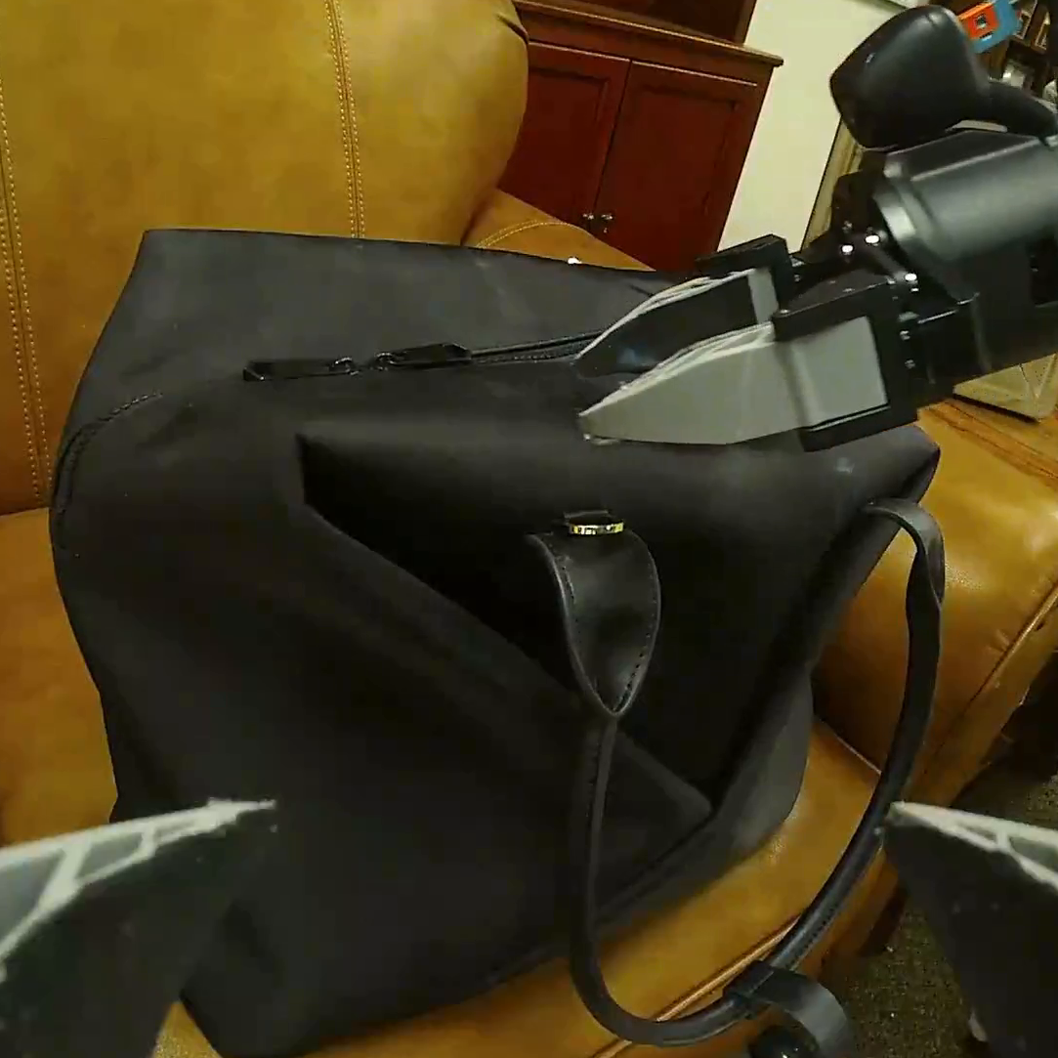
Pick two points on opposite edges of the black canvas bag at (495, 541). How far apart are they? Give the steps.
Real span: about 33.7 cm
Opposite edges: (486, 988), (501, 253)
Span in pixels = sqrt((501 - 486)^2 + (988 - 253)^2) = 735 px
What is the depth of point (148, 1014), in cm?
8.9
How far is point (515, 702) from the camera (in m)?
0.329
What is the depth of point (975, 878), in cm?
9.2
